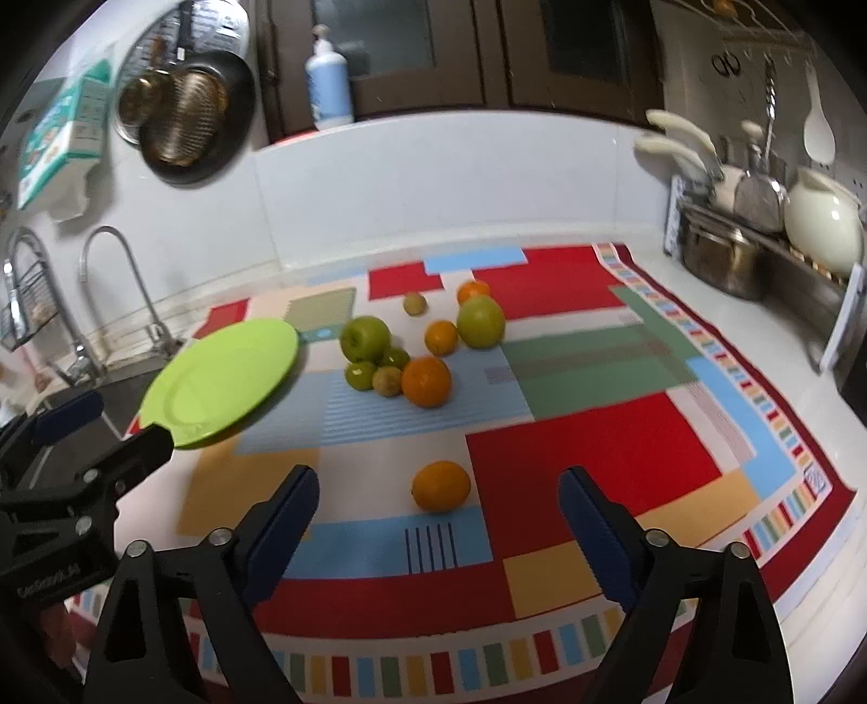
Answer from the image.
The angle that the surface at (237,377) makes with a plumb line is 89°.
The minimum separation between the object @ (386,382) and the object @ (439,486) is 95 mm.
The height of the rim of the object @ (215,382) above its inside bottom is 14 mm.
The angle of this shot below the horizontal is 35°.
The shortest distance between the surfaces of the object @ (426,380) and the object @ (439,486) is 68 mm.
